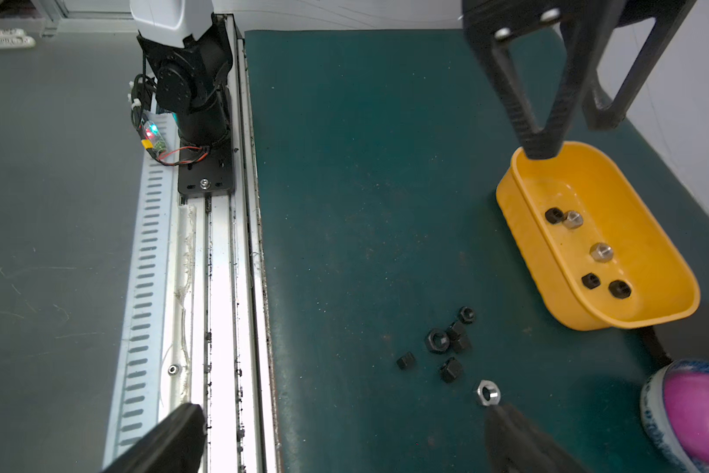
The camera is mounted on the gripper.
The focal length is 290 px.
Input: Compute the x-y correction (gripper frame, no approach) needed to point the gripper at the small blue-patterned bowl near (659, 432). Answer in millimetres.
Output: right: 318 mm; down: 189 mm
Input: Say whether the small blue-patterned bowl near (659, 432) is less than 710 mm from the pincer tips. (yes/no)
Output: yes
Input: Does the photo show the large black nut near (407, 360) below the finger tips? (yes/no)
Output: no
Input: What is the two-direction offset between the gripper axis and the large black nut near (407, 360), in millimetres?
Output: right: 77 mm; down: 160 mm
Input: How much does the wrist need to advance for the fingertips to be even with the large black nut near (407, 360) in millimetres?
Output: 187 mm
